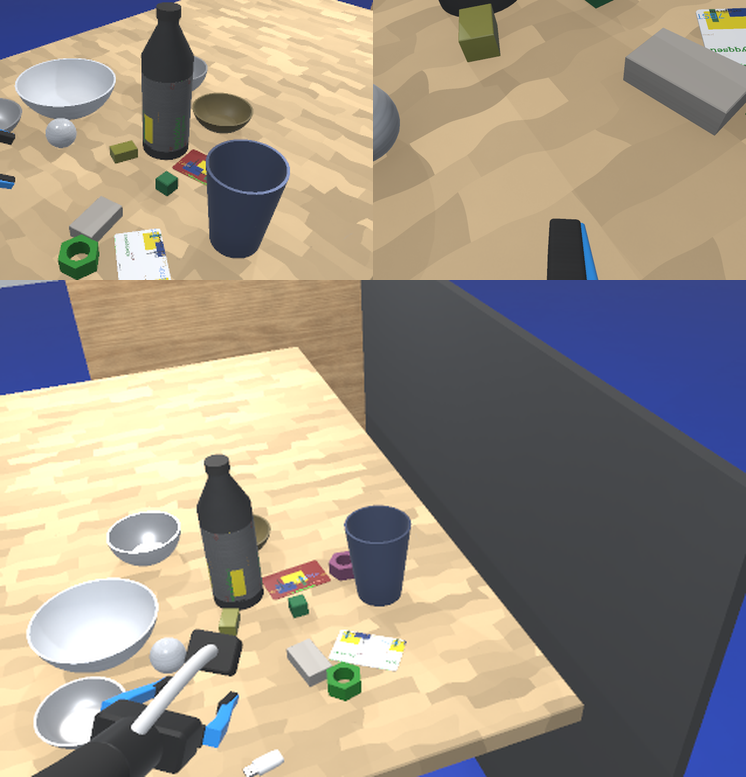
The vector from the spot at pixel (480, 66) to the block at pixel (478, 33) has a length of 2.0 cm.
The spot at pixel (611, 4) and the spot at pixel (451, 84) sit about 12.5 cm from each other.
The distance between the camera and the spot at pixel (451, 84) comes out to 19.1 cm.
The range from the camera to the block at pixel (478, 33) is 18.9 cm.
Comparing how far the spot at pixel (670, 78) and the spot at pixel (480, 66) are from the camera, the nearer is the spot at pixel (670, 78).
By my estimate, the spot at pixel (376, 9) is 24.8 cm from the camera.
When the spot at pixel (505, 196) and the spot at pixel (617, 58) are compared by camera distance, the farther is the spot at pixel (617, 58).
